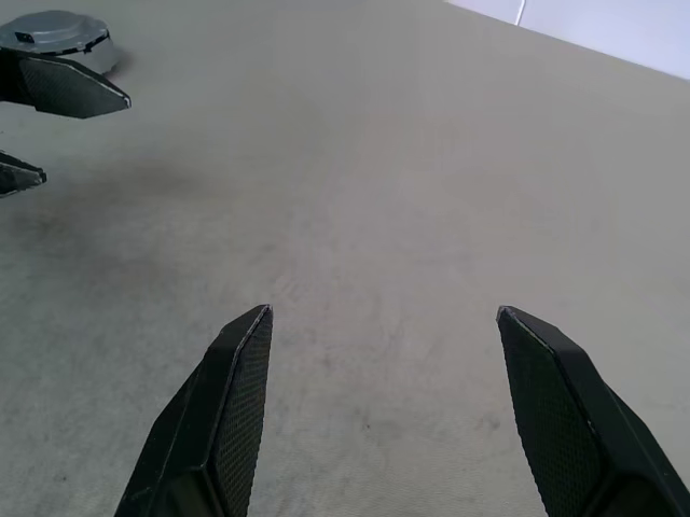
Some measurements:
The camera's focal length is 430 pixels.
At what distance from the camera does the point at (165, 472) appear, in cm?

Roughly 6.1 centimeters

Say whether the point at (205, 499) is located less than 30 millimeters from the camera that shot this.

No

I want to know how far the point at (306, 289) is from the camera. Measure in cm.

Roughly 22.0 centimeters

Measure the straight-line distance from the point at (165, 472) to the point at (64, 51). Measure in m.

Roughly 0.399 meters

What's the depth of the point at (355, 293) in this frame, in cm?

Roughly 21.9 centimeters

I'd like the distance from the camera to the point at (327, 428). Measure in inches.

Roughly 6.7 inches

